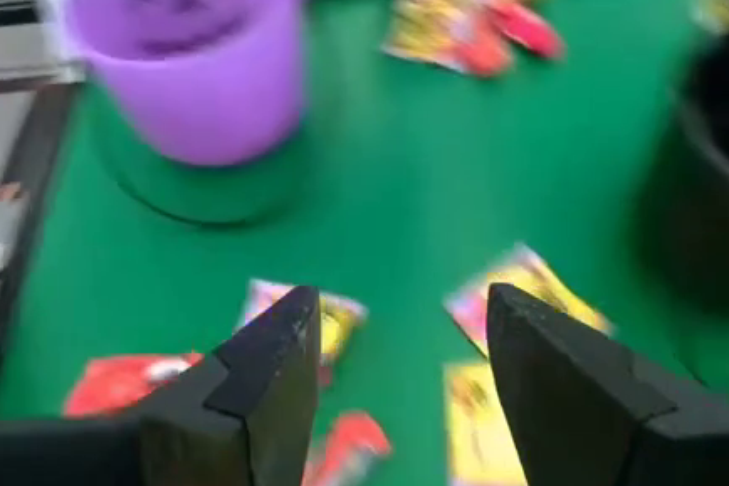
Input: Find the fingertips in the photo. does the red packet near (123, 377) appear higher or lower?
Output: lower
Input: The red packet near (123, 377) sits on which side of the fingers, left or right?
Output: left
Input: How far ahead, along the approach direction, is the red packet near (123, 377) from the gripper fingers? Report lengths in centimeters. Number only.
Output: 19.0
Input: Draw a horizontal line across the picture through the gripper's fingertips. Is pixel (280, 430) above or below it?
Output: below
